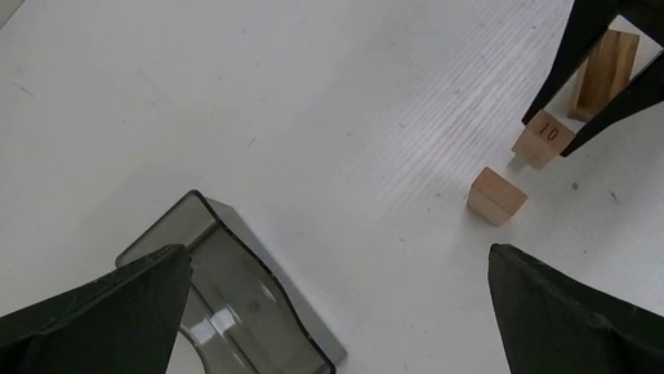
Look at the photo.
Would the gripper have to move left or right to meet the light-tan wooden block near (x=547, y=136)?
right
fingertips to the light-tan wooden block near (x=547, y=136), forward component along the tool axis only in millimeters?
127 millimetres
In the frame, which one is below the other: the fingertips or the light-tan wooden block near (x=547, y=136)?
the fingertips
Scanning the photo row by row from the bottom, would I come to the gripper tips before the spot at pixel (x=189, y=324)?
no
